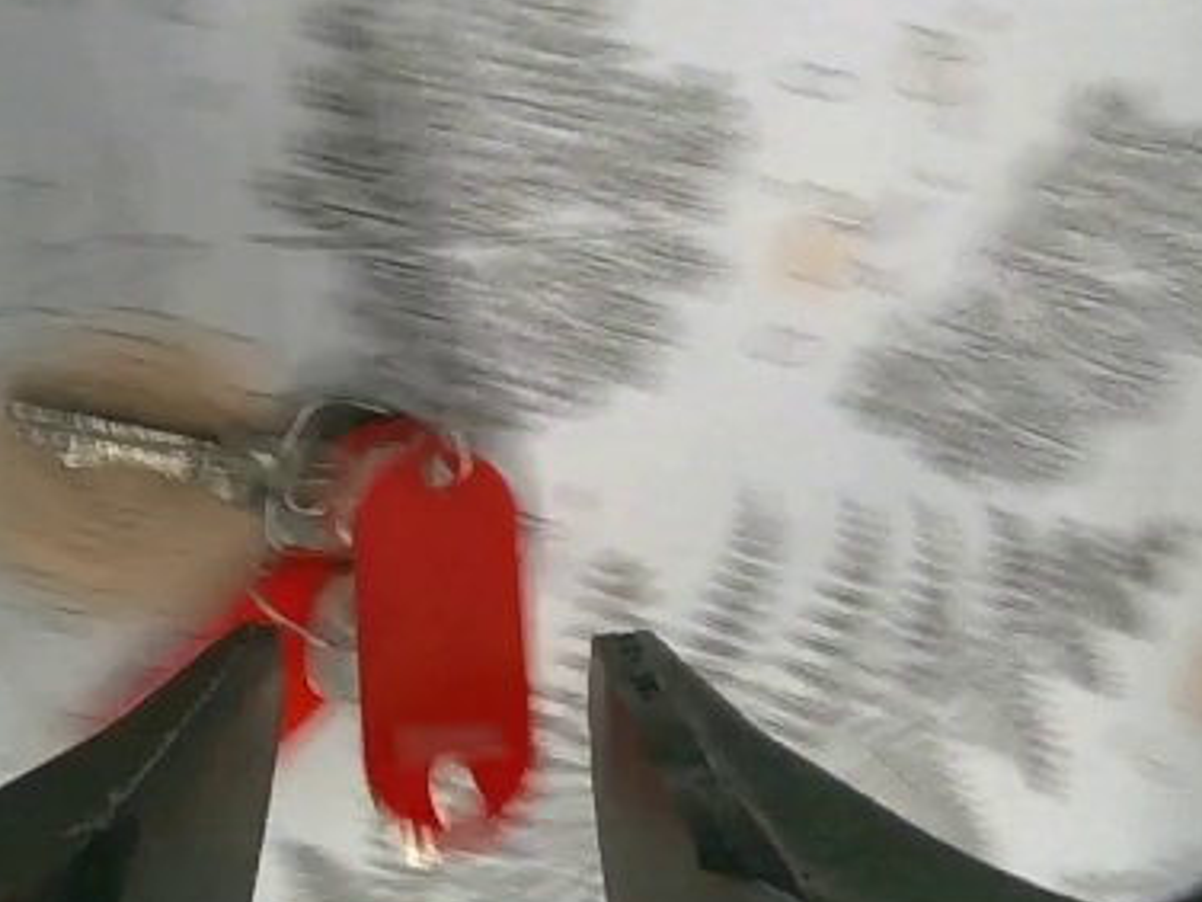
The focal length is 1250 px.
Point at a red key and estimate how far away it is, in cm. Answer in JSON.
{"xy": [433, 526], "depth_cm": 15.5}
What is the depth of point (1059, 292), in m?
0.180
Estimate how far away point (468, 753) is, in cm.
15.3
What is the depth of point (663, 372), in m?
0.169
